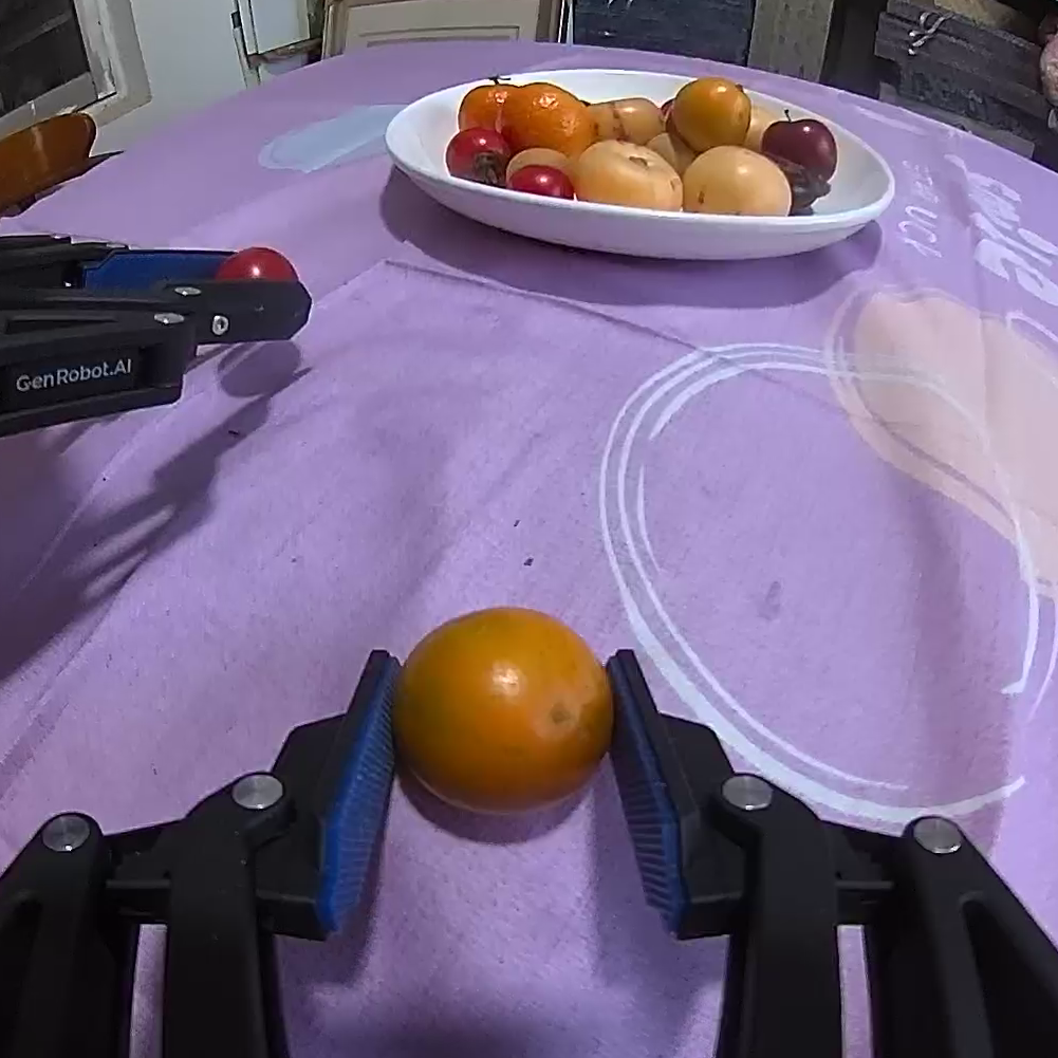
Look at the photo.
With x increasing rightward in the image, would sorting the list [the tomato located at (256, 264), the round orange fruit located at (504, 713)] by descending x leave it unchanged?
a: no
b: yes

a

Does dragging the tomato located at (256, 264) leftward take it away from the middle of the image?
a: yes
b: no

a

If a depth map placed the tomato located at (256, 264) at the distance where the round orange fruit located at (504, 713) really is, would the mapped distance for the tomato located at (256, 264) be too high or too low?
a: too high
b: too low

b

